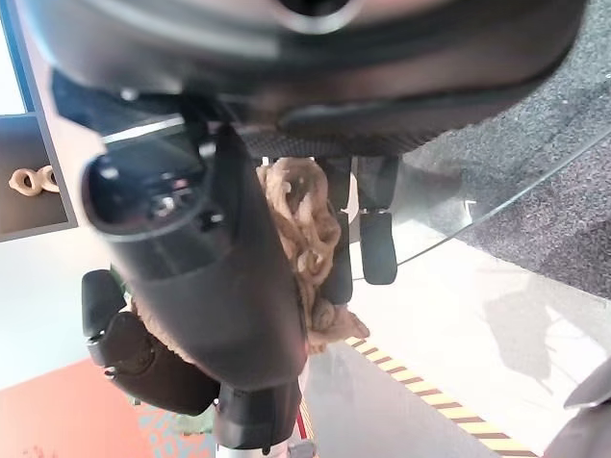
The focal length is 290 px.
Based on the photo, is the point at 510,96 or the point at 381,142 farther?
the point at 381,142

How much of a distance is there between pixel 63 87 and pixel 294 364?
9.5 centimetres

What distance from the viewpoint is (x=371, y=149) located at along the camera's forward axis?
0.256 feet

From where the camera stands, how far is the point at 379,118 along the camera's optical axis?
57mm

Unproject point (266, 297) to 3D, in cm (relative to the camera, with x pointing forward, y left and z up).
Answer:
(8.1, 1.1, -1.9)

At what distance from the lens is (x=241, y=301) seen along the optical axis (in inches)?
2.99

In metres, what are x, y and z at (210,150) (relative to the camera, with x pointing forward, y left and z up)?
(0.063, 0.021, 0.017)

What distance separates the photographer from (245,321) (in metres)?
0.079

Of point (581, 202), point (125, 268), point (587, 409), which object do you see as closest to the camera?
point (125, 268)

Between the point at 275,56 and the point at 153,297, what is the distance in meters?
0.058

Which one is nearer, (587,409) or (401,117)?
(401,117)

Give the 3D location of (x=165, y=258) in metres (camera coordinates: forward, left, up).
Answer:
(0.063, 0.031, -0.006)

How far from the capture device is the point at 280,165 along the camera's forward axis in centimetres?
10.6

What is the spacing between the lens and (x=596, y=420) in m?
0.236

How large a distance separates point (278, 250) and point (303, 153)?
29 mm

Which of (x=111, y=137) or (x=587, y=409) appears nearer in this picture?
(x=111, y=137)

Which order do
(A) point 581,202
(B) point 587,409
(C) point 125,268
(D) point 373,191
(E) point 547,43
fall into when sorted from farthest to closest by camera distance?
(A) point 581,202 > (B) point 587,409 > (D) point 373,191 > (C) point 125,268 > (E) point 547,43

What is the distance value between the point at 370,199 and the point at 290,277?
0.055m

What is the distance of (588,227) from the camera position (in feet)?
1.614

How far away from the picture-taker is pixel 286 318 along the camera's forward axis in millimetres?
90

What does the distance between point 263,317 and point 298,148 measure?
0.158 ft

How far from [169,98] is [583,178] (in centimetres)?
64.5

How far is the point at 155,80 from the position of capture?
54mm
